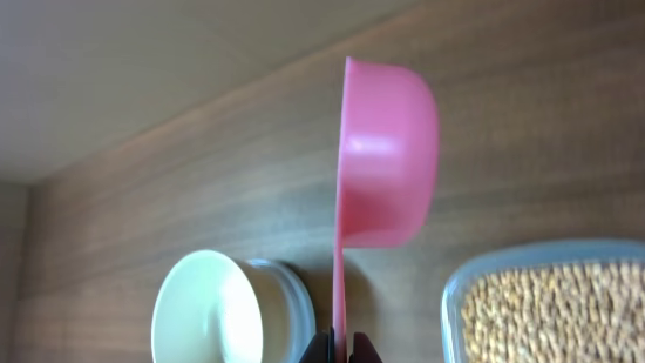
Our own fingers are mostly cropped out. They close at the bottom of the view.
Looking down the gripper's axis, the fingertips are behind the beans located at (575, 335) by 5.1 in.
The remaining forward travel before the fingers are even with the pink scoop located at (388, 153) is 1.5 in.
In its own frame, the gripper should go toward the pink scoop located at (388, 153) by 0.5 in to the right and 1.6 in up.
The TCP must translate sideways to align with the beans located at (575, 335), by 6.2 in to the right.
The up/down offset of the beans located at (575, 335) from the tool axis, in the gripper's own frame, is 4.4 in down.
